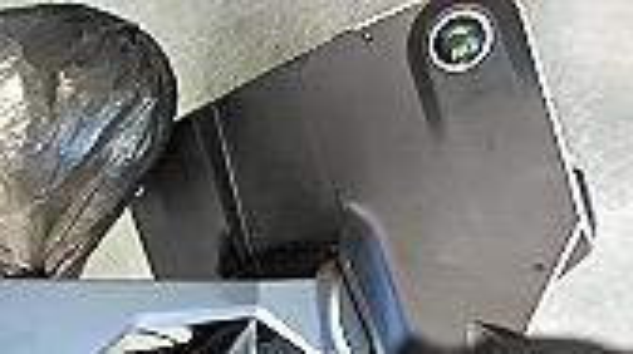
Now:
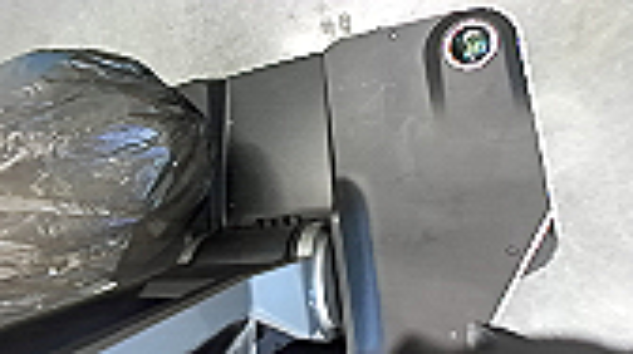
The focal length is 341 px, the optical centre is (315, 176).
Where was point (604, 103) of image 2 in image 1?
out of view
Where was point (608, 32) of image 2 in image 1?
out of view
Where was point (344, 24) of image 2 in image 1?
out of view
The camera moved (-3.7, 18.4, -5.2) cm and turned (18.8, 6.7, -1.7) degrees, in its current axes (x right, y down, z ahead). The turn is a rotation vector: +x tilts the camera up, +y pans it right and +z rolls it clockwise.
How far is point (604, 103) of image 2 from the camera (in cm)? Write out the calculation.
Match in image 1: out of view, so can't triangulate
Estimated depth ≈ 57.1 cm
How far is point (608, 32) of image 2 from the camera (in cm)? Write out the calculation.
Match in image 1: out of view, so can't triangulate
Estimated depth ≈ 56.6 cm
